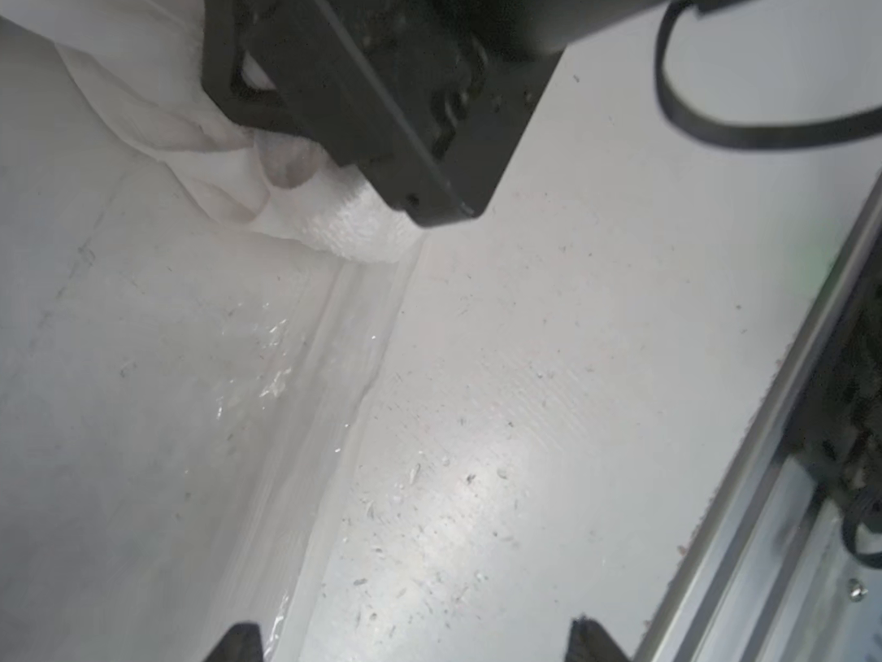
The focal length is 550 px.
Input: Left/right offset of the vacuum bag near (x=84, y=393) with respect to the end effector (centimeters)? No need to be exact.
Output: 9cm to the left
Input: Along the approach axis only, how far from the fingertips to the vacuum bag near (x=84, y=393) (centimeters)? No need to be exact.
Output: 8cm
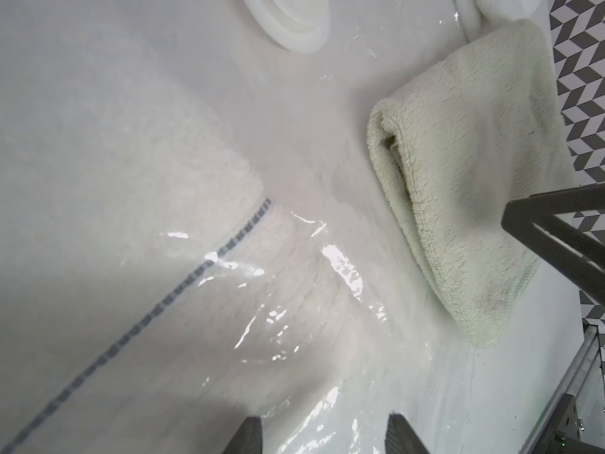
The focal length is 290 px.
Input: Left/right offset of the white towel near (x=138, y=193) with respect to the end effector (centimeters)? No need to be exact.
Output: 4cm to the left
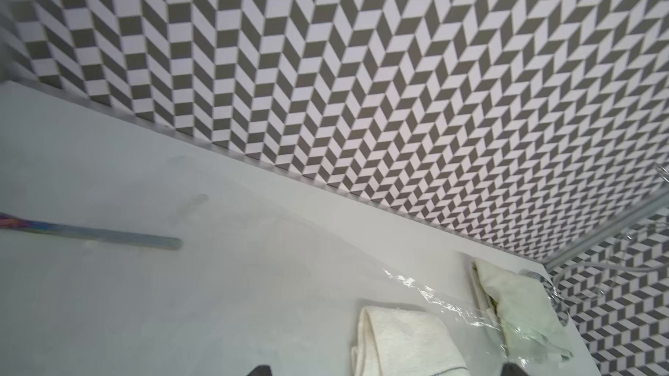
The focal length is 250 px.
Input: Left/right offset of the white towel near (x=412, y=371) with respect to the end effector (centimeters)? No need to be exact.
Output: 7cm to the right
